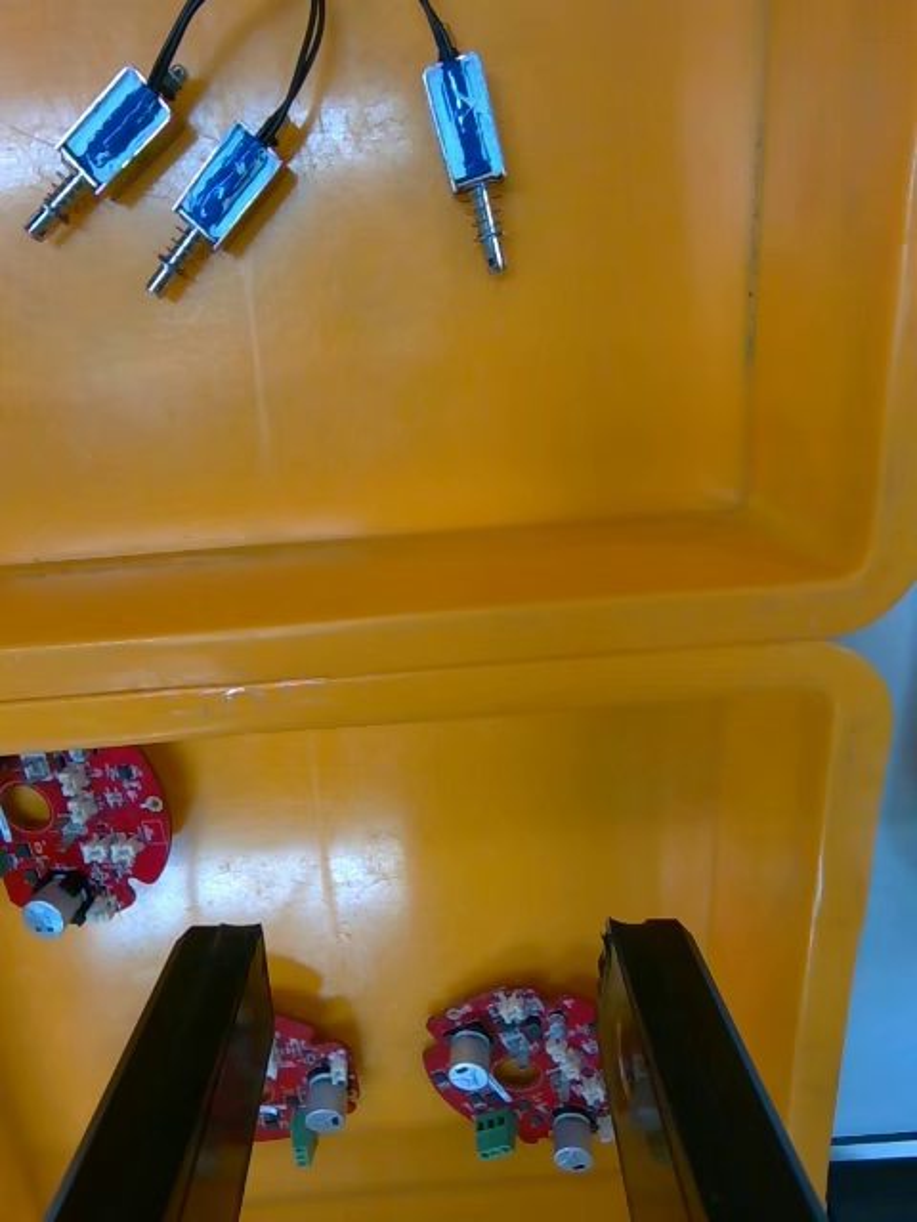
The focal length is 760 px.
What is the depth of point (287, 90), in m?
0.202
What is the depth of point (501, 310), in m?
0.222
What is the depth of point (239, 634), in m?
0.178
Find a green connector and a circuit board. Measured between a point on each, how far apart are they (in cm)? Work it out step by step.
Green connector: at (495, 1135), depth ~ 30.6 cm
Circuit board: at (535, 1058), depth ~ 29.3 cm
Offset in the image plane ~ 4.3 cm
Depth offset = 30.6 - 29.3 = 1.3 cm
Total distance = sqrt(offset in the image plane**2 + depth offset**2) = sqrt(4.3**2 + 1.3**2) = 4.5 cm
